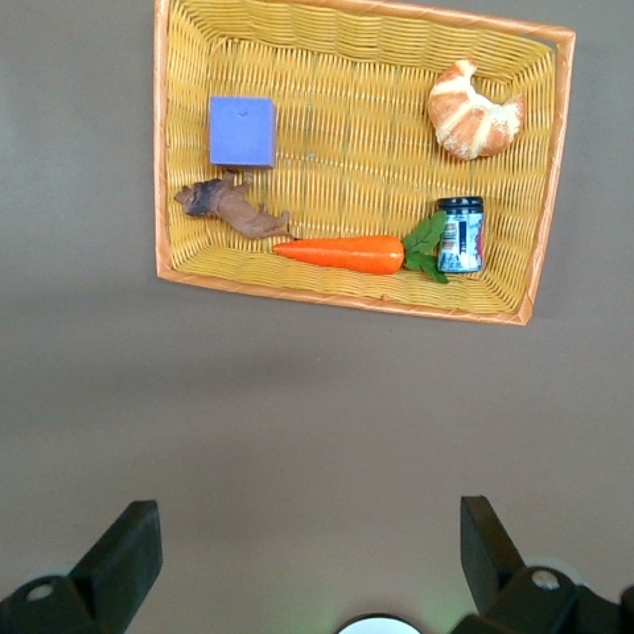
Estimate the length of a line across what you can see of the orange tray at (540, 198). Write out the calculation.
True span ≈ 39.9 cm
Edge pixels: (154, 129), (558, 177)
Span in pixels = √((558 - 154)² + (177 - 129)²) = 407 px
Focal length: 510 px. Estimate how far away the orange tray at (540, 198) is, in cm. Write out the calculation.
Distance from the camera = focal length × true span / span in pixels = 510 × 39.9 / 407 = 50.0 cm
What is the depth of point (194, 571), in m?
0.669
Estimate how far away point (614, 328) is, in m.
0.600
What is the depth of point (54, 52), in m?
0.540
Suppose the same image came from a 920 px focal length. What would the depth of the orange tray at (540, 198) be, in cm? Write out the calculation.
Distance from the camera = focal length × true span / span in pixels = 920 × 39.9 / 407 = 90.2 cm
